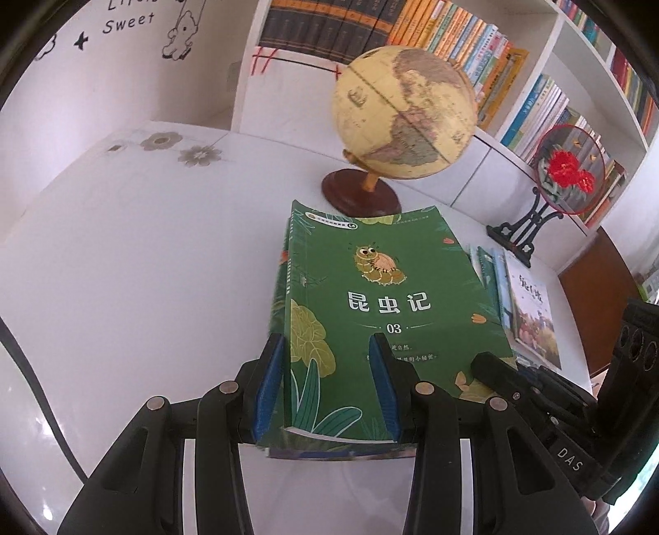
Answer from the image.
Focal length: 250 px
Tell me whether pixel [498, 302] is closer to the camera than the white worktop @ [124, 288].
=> No
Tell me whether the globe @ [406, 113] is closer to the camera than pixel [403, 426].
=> No
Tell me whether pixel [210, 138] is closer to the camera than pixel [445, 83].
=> No
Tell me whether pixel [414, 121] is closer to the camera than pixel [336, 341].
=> No
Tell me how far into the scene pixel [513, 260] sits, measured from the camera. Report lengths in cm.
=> 41.1 centimeters
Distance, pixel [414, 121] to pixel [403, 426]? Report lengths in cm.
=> 25.9 centimeters
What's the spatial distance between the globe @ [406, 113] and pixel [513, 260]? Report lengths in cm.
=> 38.4 centimeters
